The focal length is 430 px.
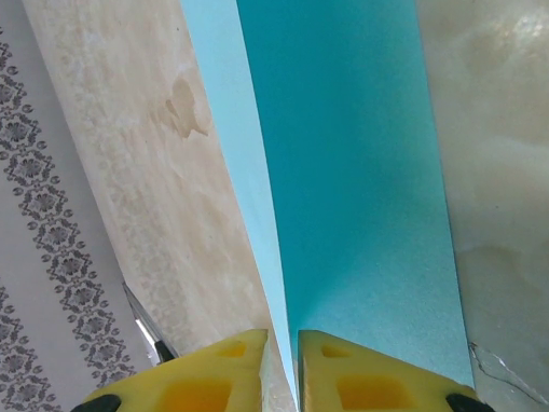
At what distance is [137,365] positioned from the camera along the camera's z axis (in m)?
0.812

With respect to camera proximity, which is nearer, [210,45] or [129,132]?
[210,45]

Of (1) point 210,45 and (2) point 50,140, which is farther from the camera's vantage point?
(2) point 50,140

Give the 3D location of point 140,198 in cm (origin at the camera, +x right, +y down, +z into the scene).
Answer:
(-11.4, -0.6, 36.4)

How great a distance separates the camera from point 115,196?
48.0 cm

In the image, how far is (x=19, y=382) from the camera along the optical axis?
70.9 cm

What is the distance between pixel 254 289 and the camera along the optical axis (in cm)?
20.4

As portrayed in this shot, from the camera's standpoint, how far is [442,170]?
0.280ft

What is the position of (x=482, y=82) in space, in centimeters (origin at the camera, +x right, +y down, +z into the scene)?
(3.6, -2.1, 7.1)

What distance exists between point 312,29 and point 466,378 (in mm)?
87

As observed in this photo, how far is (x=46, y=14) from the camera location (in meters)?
0.437

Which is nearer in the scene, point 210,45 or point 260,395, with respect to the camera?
point 260,395

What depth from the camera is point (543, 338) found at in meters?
0.080

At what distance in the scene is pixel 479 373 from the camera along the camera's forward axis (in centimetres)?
9.8

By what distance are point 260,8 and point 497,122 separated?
0.186 feet

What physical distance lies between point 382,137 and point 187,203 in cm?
17.6

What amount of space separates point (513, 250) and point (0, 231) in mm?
749

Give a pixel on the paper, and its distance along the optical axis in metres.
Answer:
[345, 142], 0.093 metres
